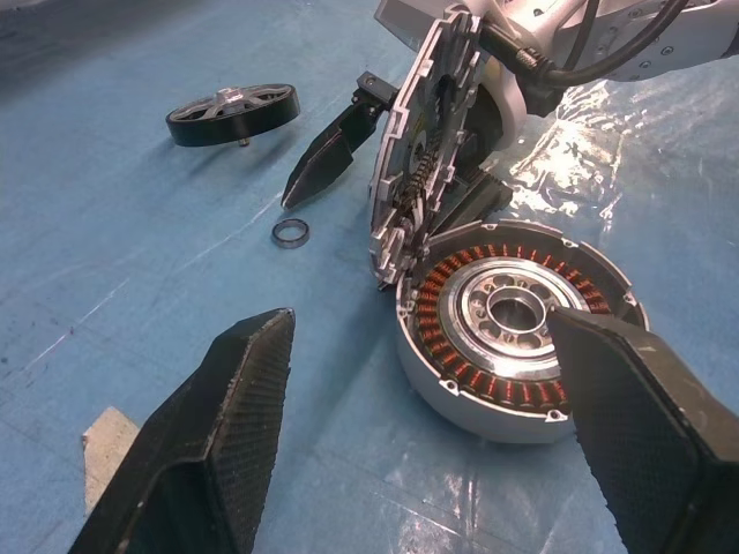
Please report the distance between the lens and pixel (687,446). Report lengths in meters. Somewhere near 0.060 m.
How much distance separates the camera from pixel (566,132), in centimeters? 30.9 cm, roughly.
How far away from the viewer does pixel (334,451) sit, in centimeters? I'd say 16.8 cm.
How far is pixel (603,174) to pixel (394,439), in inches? My estimate is 8.3 in.
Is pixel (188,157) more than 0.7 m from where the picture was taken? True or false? false
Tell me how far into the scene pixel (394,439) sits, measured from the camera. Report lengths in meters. 0.170 m from the camera.
